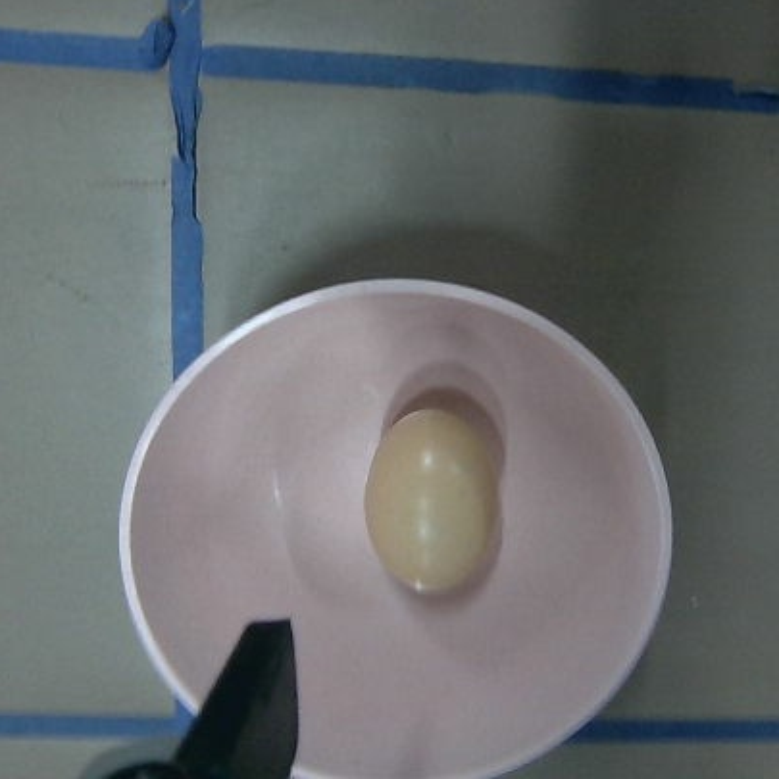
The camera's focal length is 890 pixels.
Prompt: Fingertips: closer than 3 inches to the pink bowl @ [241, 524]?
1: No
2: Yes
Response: 1: No

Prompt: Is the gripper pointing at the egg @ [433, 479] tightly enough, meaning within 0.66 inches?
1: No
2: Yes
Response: 1: No

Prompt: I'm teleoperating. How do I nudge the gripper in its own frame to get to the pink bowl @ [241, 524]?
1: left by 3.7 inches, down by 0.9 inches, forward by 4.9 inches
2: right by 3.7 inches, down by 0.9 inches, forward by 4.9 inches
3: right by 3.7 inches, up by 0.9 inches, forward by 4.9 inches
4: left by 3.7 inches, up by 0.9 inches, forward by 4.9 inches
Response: 1: left by 3.7 inches, down by 0.9 inches, forward by 4.9 inches

